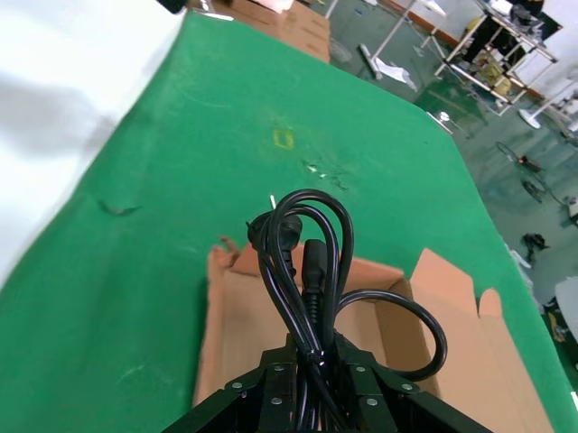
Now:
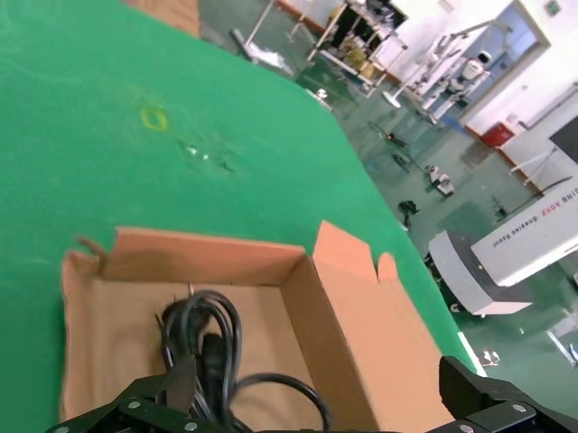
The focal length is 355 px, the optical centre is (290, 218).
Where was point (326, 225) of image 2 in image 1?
[427, 252]
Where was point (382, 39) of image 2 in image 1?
[525, 52]
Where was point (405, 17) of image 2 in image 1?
[558, 27]
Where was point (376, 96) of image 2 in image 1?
[510, 115]
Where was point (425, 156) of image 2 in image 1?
[566, 185]
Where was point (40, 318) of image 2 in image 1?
[188, 292]
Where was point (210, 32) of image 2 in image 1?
[339, 49]
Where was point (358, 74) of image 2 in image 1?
[491, 90]
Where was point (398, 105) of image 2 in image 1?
[538, 126]
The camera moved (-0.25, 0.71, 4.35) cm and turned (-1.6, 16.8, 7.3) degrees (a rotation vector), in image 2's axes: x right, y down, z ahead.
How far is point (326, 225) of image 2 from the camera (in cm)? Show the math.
Same point in image 1: (427, 252)
Lens distortion: small
With the camera's turn undone = (427, 252) rotated by (1.6, -16.8, -7.3) degrees = (319, 230)
Parallax in x = 319 - 326 = -7 px, too small to triangulate
Depth ≈ 39.7 cm
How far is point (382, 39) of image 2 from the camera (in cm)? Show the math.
Same point in image 1: (525, 52)
Lens distortion: small
With the camera's turn undone = (525, 52) rotated by (1.6, -16.8, -7.3) degrees = (379, 42)
Parallax in x = 379 - 382 = -3 px, too small to triangulate
Depth ≈ 423.1 cm
